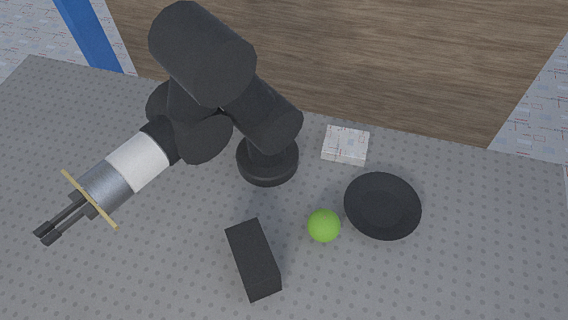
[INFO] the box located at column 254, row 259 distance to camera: 25 inches
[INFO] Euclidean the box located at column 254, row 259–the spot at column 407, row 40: 31 inches
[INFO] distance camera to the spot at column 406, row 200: 30 inches
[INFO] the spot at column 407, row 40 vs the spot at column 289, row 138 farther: the spot at column 407, row 40
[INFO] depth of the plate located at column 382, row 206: 30 inches
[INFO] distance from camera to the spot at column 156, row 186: 32 inches
